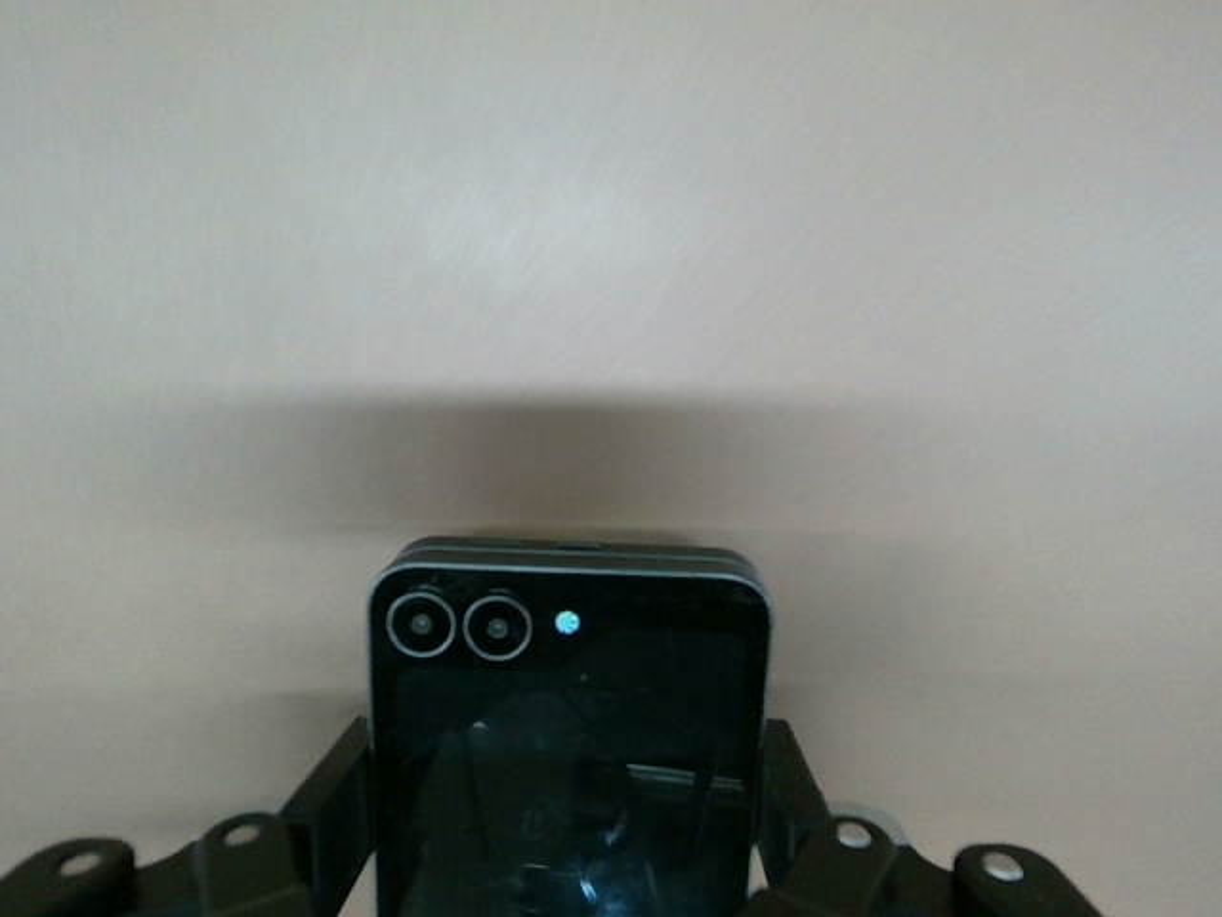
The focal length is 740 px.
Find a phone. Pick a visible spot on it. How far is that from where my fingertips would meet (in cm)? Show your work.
Where the fingertips would meet: pixel (570, 746), depth: about 16.4 cm
Phone: pixel (566, 692), depth: about 14.0 cm
Forward = object depth - fingertip depth = 14.0 - 16.4 = -2.4 cm
Right of the fingertips: about 0.1 cm
Down from the fingertips: about -2.0 cm
Distance = sqrt(forward^2 + right^2 + down^2) = sqrt((-2.4)^2 + 0.1^2 + (-2.0)^2) = 3.1 cm
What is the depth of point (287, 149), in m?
0.15
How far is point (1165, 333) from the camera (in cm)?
17.6
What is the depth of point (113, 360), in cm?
15.7
